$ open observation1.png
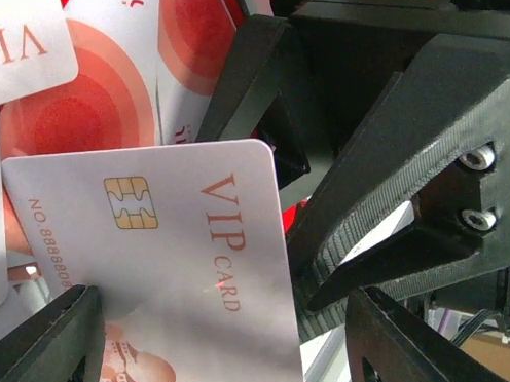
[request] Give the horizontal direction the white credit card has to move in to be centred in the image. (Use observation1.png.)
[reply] right
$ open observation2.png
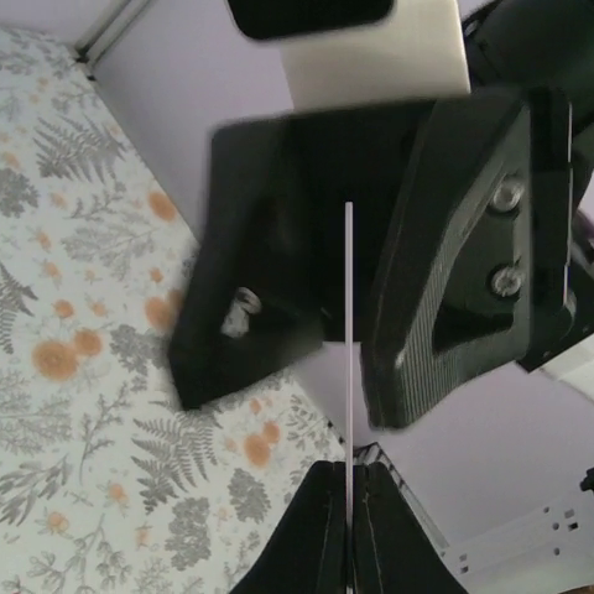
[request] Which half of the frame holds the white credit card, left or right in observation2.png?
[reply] right
